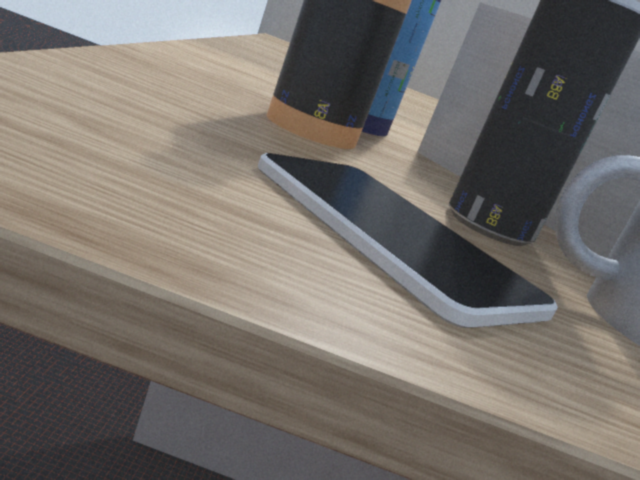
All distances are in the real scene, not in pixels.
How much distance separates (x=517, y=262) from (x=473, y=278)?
0.273 feet

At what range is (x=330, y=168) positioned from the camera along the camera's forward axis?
0.33m

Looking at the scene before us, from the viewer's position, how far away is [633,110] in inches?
15.25

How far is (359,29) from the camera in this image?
39.0 cm

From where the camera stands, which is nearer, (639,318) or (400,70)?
(639,318)

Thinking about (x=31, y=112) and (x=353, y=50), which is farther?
(x=353, y=50)

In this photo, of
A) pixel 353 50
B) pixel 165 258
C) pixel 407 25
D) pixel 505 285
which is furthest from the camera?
pixel 407 25

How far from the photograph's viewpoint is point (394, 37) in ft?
1.34

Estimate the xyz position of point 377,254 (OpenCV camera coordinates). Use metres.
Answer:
(0.022, 0.006, 0.247)

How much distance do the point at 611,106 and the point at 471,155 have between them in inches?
4.40

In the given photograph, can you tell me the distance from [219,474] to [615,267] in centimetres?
116.7

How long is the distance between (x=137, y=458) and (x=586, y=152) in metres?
1.12

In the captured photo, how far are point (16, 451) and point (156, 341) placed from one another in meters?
1.18

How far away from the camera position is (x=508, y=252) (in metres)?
0.34

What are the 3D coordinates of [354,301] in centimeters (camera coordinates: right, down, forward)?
(1.2, 2.1, 21.2)

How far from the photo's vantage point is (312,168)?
1.042 ft

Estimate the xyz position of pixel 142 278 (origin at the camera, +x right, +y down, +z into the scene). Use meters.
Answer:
(-0.049, 0.011, 0.178)

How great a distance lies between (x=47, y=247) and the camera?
0.578ft

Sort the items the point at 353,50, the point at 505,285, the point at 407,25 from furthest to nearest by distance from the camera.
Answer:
the point at 407,25 → the point at 353,50 → the point at 505,285

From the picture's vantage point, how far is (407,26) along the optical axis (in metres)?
0.48

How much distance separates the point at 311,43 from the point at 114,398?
1.19 metres

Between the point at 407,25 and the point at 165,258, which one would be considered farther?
the point at 407,25

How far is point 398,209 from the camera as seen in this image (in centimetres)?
30.4
